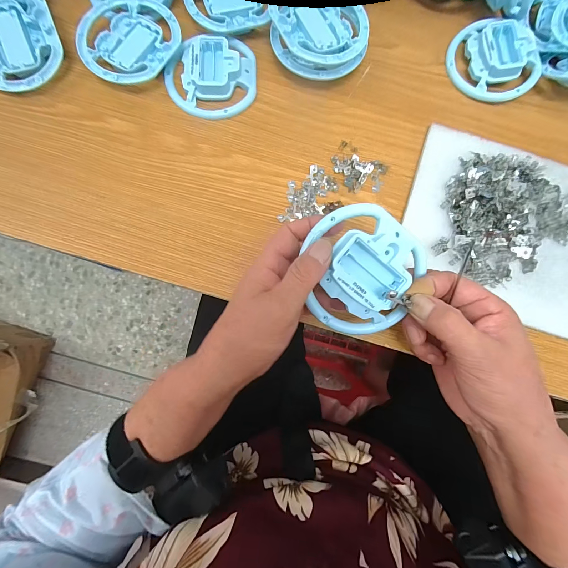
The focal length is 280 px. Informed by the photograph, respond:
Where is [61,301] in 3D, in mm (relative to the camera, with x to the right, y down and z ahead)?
(-842, 65, 1090)

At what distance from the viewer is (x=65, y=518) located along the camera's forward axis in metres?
0.220

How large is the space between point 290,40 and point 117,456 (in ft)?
1.338

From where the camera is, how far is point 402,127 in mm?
315

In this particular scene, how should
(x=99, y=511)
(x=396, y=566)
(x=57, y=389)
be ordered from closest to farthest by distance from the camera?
1. (x=396, y=566)
2. (x=99, y=511)
3. (x=57, y=389)

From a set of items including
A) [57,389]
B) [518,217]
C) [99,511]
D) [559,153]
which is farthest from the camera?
[57,389]

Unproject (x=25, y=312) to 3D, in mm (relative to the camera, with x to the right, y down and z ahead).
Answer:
(-973, 105, 1090)

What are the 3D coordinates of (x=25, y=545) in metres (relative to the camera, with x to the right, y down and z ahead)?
(-0.191, 0.193, 0.219)

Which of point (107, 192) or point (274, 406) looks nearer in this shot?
point (107, 192)

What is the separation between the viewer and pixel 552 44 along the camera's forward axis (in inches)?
12.36

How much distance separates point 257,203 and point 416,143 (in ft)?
0.632

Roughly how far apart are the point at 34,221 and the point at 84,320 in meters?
0.947

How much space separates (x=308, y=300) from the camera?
224 millimetres

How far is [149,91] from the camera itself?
30.9 centimetres

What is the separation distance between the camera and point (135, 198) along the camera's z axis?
29.6cm

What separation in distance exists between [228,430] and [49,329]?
1.124 m

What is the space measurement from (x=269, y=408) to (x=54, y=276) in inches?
45.47

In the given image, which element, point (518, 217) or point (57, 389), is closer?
point (518, 217)

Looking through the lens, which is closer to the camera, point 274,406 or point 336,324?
point 336,324

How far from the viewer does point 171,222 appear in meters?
0.291

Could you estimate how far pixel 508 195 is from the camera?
10.91 inches

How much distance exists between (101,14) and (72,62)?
61mm

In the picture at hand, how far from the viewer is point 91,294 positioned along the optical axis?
1.080 m
